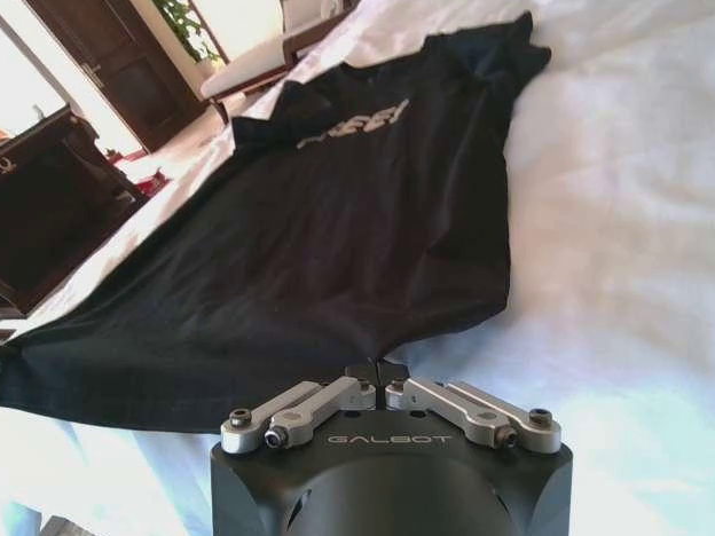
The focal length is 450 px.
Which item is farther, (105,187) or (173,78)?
(173,78)

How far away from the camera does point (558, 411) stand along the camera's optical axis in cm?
21.5

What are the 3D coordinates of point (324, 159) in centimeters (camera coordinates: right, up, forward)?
(-4.2, 13.8, 57.1)

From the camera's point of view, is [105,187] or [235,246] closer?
[235,246]

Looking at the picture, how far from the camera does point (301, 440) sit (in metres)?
0.122

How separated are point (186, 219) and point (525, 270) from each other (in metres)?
0.473

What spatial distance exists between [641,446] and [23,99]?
499.0 cm

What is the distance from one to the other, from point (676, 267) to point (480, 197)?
14.7 centimetres

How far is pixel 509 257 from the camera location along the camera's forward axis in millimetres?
300

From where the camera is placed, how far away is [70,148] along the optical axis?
306.9 cm

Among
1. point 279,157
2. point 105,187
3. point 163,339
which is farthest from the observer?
point 105,187

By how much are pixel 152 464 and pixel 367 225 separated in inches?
10.96

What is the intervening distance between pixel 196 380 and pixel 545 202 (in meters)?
0.289

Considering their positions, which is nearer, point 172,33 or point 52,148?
point 52,148

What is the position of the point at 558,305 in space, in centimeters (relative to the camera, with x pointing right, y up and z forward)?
(11.3, -2.1, 25.3)

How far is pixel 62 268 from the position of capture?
118.66 inches

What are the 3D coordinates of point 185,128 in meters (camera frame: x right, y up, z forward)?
(-1.876, 1.515, 4.844)

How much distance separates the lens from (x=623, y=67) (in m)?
0.387

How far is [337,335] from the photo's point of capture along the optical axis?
0.988 feet

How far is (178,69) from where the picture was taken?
4817mm

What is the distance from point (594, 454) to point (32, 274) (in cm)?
346.8

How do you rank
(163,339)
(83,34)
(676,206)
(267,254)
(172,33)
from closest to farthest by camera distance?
(676,206) → (163,339) → (267,254) → (83,34) → (172,33)

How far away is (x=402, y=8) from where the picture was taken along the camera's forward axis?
1.010 meters
